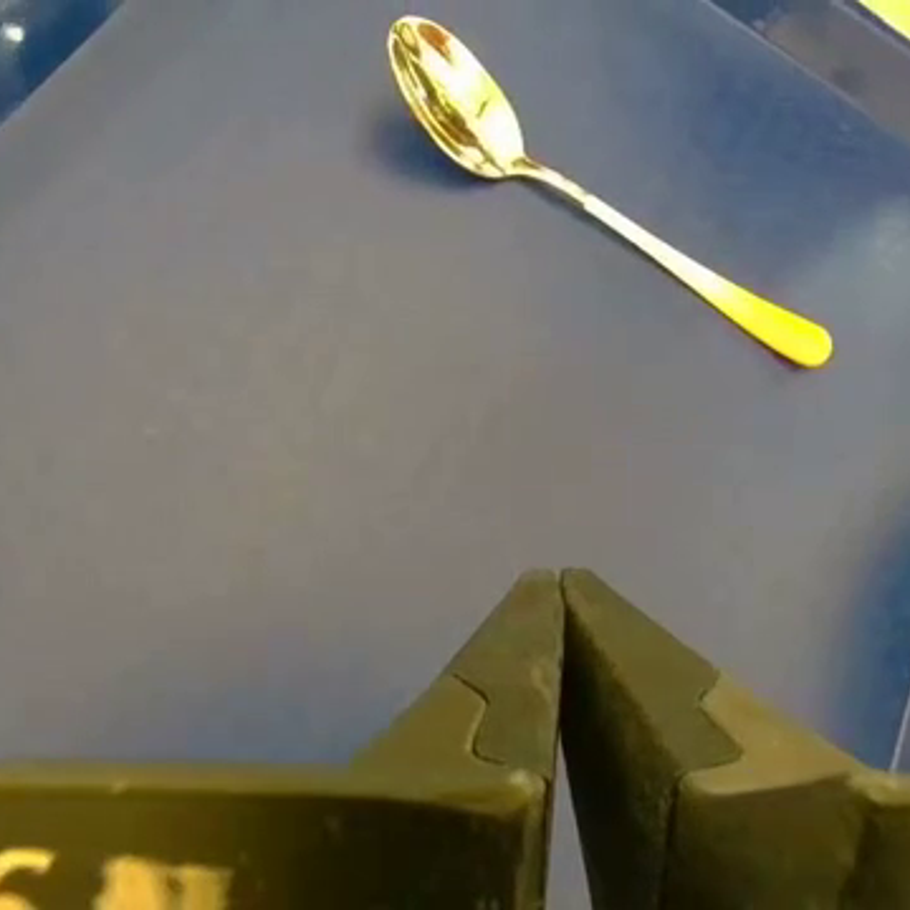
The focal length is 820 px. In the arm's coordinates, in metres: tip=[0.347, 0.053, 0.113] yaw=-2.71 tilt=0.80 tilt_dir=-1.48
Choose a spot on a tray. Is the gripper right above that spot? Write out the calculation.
Tray: pixel (236, 380)
Where the gripper would land: (381, 694)
Offset right in the picture ≈ -0.043 m
Offset up in the picture ≈ 0.078 m
Picture right, in the arm's axes = (cos(yaw), sin(yaw)) = (cos(-2.71), sin(-2.71)) = (-0.908, -0.418)
Picture up, in the arm's axes = (-sin(yaw), cos(yaw)) = (0.418, -0.908)
Move = offset right × picture right + offset up × picture up = -0.043 × (-0.908, -0.418) + 0.078 × (0.418, -0.908) = (0.072, -0.053) m
Goal = tip + move = (0.347, 0.053) + (0.072, -0.053) = (0.419, 0.000) m
Length of the move = √(0.072² + (-0.053)²) = 0.089 m
Lined up (within 0.02 m)? 0.089 ≥ 0.02, so no
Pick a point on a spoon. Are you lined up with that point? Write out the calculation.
Spoon: pixel (456, 99)
Where the gripper would land: (381, 694)
Offset right in the picture ≈ 0.008 m
Offset up in the picture ≈ 0.166 m
Picture right, in the arm's axes = (cos(yaw), sin(yaw)) = (cos(-2.71), sin(-2.71)) = (-0.908, -0.418)
Picture up, in the arm's axes = (-sin(yaw), cos(yaw)) = (0.418, -0.908)
Move = offset right × picture right + offset up × picture up = 0.008 × (-0.908, -0.418) + 0.166 × (0.418, -0.908) = (0.062, -0.154) m
Goal = tip + move = (0.347, 0.053) + (0.062, -0.154) = (0.409, -0.101) m
Length of the move = √(0.062² + (-0.154)²) = 0.166 m
Lined up (within 0.02 m)? 0.166 ≥ 0.02, so no
